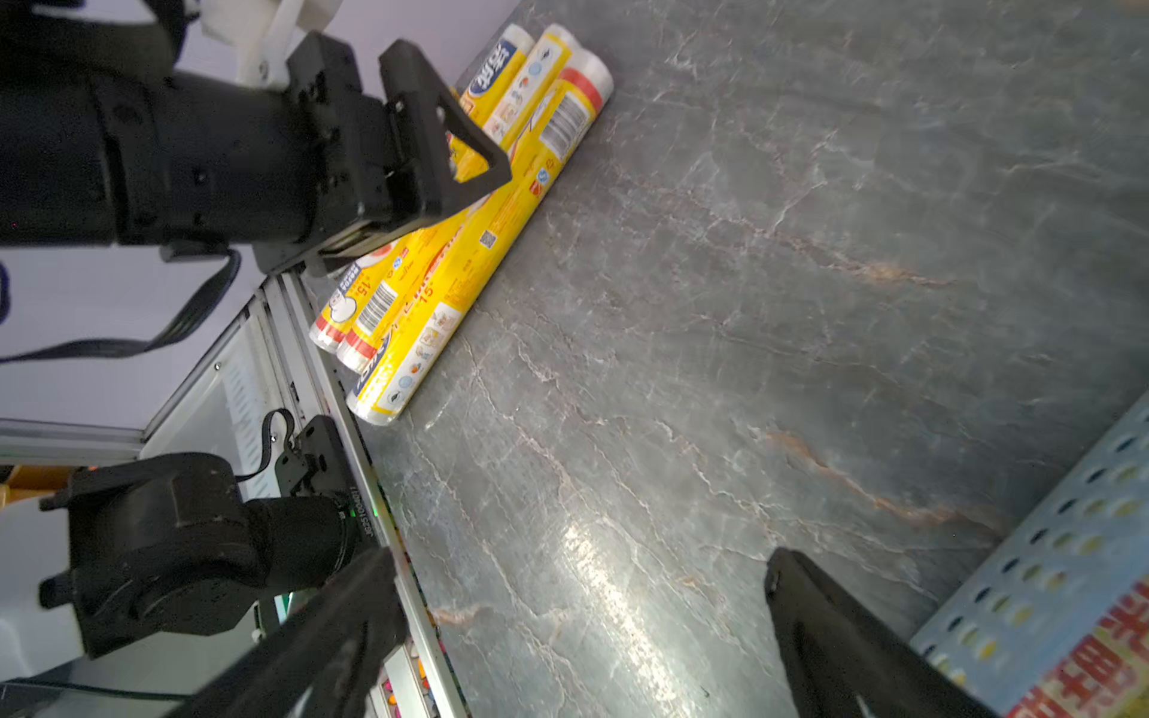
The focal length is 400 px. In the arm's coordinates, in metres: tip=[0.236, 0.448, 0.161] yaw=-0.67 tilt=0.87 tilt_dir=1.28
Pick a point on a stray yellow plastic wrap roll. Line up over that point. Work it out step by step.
Stray yellow plastic wrap roll: at (564, 115)
Going straight down, the gripper lands at: (683, 533)
Gap right in the image ≈ -0.060 m
Gap up in the image ≈ 0.268 m
Image right, in the arm's axes = (cos(yaw), sin(yaw)) = (cos(-0.67), sin(-0.67)) = (0.784, -0.621)
Image up, in the arm's axes = (-sin(yaw), cos(yaw)) = (0.621, 0.784)
Move = gap right * image right + gap up * image up = -0.060 * (0.784, -0.621) + 0.268 * (0.621, 0.784) = (0.119, 0.247) m
Target = tip + move = (0.236, 0.448) + (0.119, 0.247) = (0.355, 0.695) m
Length of the move = sqrt(0.119^2 + 0.247^2) = 0.274 m
Lined up to begin with (within 0.02 m)? 0.274 >= 0.02, so no
